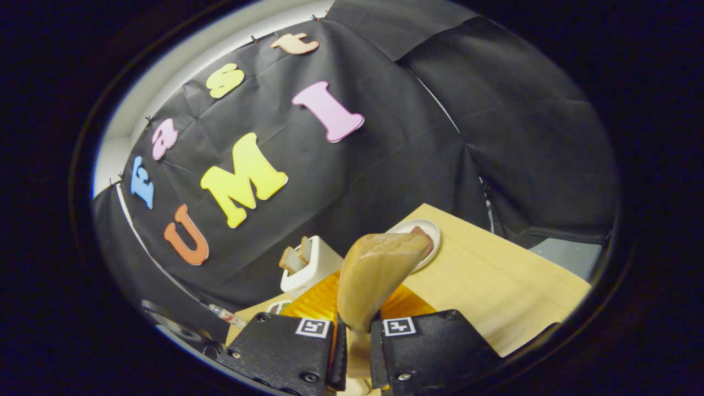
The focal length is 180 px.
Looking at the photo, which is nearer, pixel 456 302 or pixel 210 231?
pixel 456 302

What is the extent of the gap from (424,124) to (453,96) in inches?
8.35

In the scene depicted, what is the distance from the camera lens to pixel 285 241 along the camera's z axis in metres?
0.666

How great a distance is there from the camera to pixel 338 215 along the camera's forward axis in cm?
67.8

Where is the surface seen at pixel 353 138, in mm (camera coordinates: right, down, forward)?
(-6, -267, 636)

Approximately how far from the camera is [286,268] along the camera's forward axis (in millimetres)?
388

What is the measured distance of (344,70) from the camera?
1.926 feet

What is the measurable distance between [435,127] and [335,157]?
0.458 meters

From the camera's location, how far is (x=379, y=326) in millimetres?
68

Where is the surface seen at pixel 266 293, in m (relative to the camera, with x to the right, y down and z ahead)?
(-0.429, 0.512, 0.673)

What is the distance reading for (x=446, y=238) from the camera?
388 mm

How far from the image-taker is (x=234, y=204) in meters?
0.632

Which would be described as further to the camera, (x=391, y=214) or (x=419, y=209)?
(x=391, y=214)

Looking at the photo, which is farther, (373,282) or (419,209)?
(419,209)

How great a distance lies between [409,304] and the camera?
87mm

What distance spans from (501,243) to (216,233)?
0.992 metres

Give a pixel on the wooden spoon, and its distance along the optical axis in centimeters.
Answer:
[376,275], 7.0 centimeters

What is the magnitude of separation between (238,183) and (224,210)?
6.24 inches
